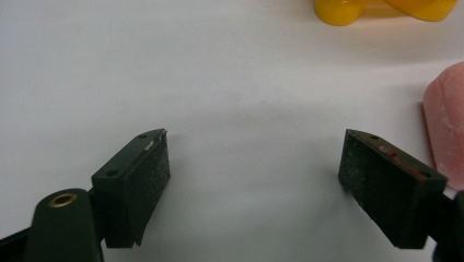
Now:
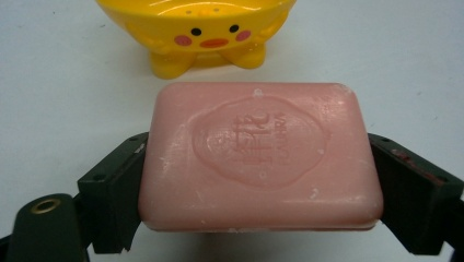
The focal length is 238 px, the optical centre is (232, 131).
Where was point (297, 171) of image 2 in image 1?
out of view
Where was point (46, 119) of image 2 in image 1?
[214, 54]
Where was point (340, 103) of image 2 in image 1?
out of view
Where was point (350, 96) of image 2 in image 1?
out of view
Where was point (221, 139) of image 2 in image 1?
out of view
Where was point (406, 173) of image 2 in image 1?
on the gripper
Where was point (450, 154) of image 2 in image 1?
out of view
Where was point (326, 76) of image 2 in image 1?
out of view
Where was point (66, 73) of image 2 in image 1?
[226, 13]
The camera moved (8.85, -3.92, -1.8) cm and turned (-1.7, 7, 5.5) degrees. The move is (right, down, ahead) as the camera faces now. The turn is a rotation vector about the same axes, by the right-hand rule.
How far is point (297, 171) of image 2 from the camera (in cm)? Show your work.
Match in image 1: out of view, so can't triangulate
Depth by eye ≈ 7.1 cm
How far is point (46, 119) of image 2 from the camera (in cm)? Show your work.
Match in image 1: (214, 54)
Lens distortion: small
With the camera's turn undone = (214, 54) rotated by (1.7, -7, -5.5) degrees = (176, 48)
Shift in x = 176 − 46 = 130 px
Pixels from centre = 176 − 232 = -56 px
Depth = (focal length × move right − pixels from centre × move ahead) ÷ shift = (238 × 8.85 − (-56) × (-1.8)) ÷ 130 = (2106.3 − 100.8) ÷ 130 = 2005.5 ÷ 130 = 15.4 cm
